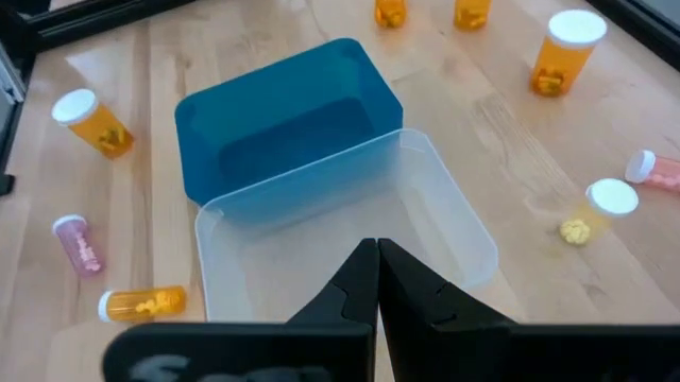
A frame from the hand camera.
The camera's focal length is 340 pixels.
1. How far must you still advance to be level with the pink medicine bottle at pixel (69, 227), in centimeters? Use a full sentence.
Depth-wise, along the approach, the pink medicine bottle at pixel (69, 227) lies in front of the fingers by 19.6 centimeters.
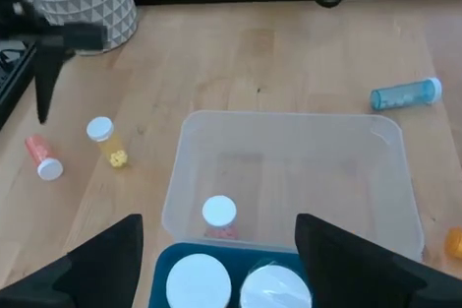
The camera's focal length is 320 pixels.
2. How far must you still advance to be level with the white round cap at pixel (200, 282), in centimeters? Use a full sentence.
Depth-wise, along the approach, the white round cap at pixel (200, 282) lies in front of the fingers by 8.1 centimeters.
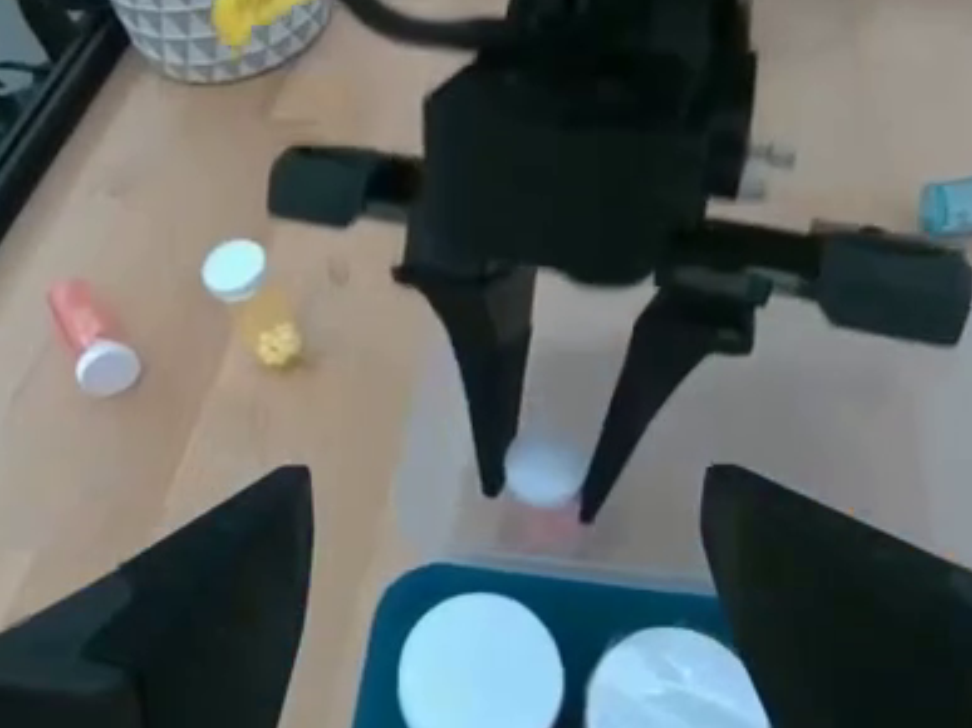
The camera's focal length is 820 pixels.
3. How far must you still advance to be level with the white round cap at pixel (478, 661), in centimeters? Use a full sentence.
Depth-wise, along the approach, the white round cap at pixel (478, 661) lies in front of the fingers by 8.2 centimeters.
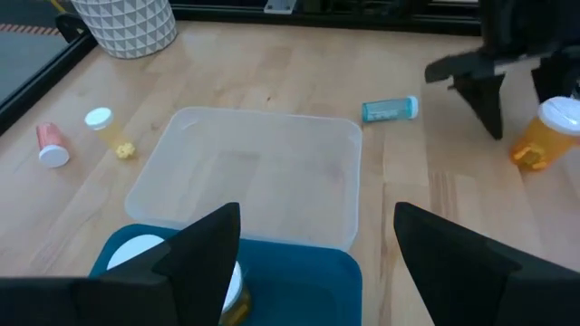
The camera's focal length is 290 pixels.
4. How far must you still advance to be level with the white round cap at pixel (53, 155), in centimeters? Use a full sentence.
Depth-wise, along the approach, the white round cap at pixel (53, 155) lies in front of the fingers by 22.0 centimeters.
